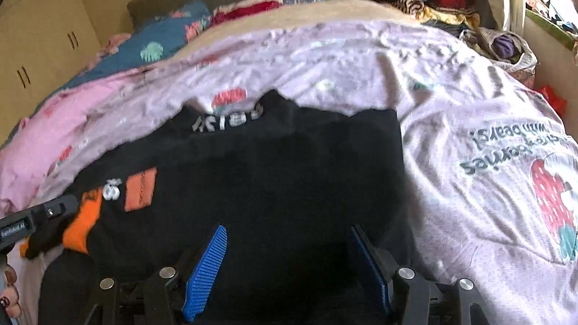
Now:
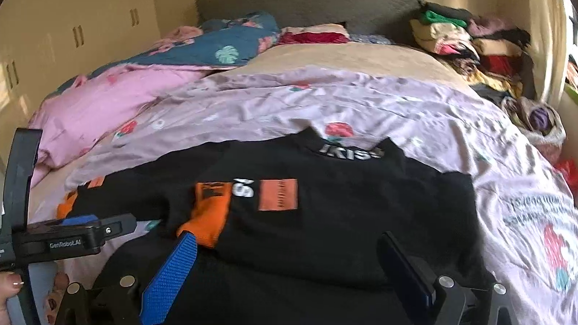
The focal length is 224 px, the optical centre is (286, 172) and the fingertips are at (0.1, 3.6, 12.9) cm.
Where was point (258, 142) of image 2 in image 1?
[145, 136]
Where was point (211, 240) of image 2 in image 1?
[85, 248]
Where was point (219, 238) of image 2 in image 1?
[87, 244]
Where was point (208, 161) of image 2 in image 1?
[102, 169]
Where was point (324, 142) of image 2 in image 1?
[199, 117]
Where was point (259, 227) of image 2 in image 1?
[122, 229]
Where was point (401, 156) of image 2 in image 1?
[290, 108]
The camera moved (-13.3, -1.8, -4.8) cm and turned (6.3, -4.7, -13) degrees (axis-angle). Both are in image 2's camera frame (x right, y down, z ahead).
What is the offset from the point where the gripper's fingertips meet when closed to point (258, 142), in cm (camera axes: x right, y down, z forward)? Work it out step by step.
In image 1: (145, 136)
Lens distortion: too large to triangulate
Depth ≈ 36.0 cm
Right of the camera = (x - centre x) * depth / focal length = (258 - 286) * 36.0 / 224 = -4.5 cm
Down from the camera = (y - centre y) * depth / focal length = (142 - 172) * 36.0 / 224 = -4.8 cm
From the fingertips = (right, down, depth) - fingertips = (-4.5, -4.8, 36.0) - (0.1, 3.6, 12.9) = (-4.6, -8.4, 23.1) cm
Would the fingertips close on that exact spot? no
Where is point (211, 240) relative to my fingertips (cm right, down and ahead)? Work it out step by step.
In image 1: (85, 248)
Lens distortion: too large to triangulate
Depth ≈ 20.9 cm
Right of the camera ≈ -7.6 cm
Down from the camera ≈ 6.8 cm
From the fingertips = (right, down, depth) - fingertips = (-7.6, 6.8, 20.9) - (0.1, 3.6, 12.9) = (-7.7, 3.2, 8.0) cm
Would the fingertips close on that exact spot? no
